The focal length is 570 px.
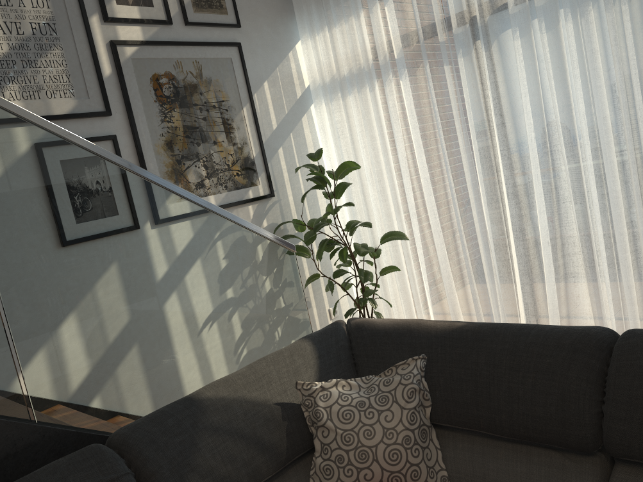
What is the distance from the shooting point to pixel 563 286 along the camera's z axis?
3074 millimetres

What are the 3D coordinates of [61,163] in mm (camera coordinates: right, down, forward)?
(-743, -221, 1631)

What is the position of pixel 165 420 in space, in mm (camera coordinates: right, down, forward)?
(-422, 485, 1536)

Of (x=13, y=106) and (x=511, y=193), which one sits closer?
(x=13, y=106)

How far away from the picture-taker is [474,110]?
314 cm

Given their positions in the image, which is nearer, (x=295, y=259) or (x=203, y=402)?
(x=203, y=402)

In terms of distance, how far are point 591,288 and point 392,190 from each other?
129cm

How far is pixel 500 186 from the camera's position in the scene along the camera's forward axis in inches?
128

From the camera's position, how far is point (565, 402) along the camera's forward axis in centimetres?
140

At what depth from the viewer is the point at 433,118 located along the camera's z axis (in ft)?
11.3

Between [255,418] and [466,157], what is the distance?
6.93 ft

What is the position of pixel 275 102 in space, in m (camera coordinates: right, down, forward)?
(-0.31, -0.92, 3.77)

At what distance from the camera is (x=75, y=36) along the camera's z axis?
2.84m

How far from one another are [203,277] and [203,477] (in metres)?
0.69

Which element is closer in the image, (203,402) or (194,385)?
(203,402)

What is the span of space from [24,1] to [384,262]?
2484 millimetres

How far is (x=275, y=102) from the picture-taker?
3.77 m

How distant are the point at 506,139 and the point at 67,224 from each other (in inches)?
89.2

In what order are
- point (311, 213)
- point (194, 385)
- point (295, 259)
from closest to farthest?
point (194, 385)
point (295, 259)
point (311, 213)

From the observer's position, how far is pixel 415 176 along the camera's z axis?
141 inches

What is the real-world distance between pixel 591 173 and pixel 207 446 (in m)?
2.26

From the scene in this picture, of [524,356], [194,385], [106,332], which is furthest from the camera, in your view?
[194,385]

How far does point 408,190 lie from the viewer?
353 cm
